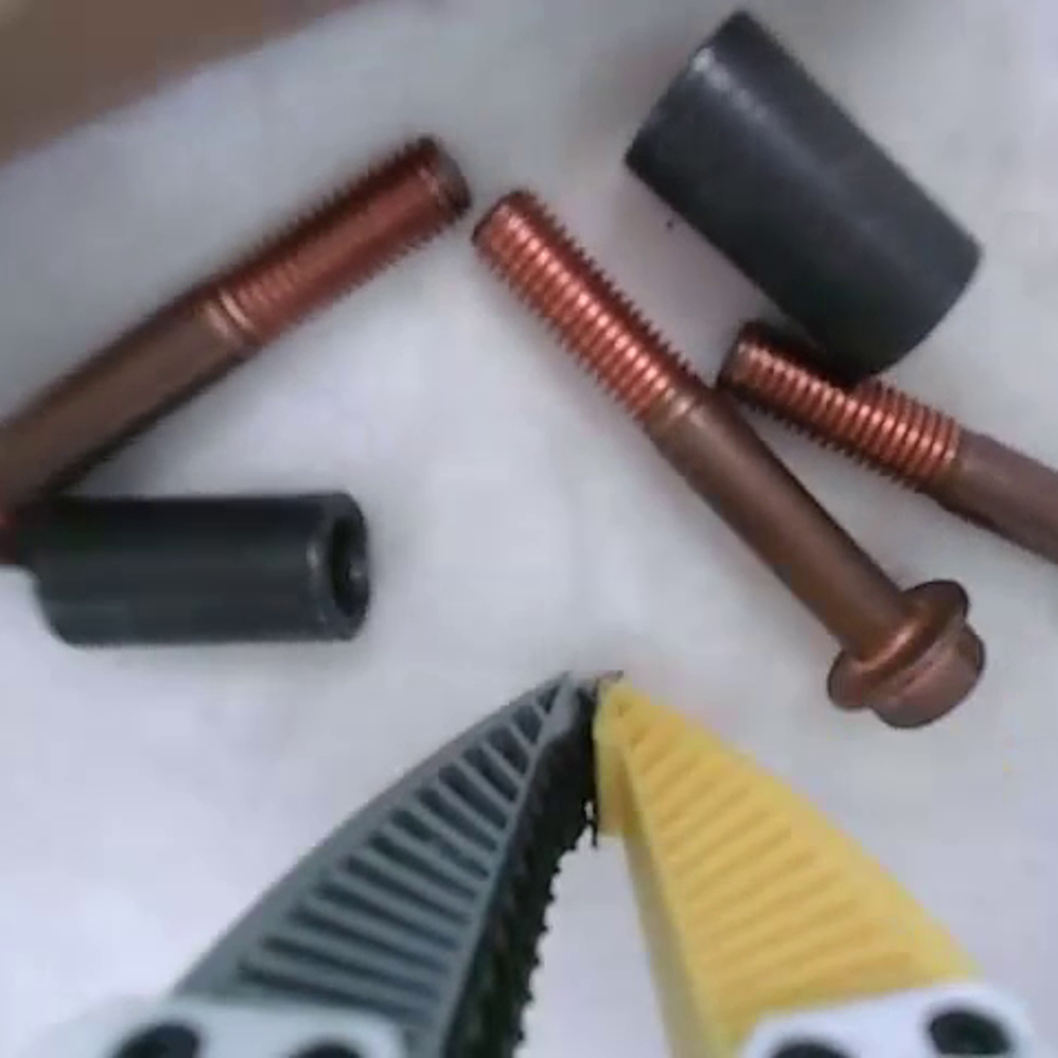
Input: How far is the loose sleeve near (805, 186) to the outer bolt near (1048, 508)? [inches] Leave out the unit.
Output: 1.9
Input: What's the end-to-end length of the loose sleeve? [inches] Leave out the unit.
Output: 1.5
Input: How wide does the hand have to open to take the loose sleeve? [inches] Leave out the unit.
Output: 0.7
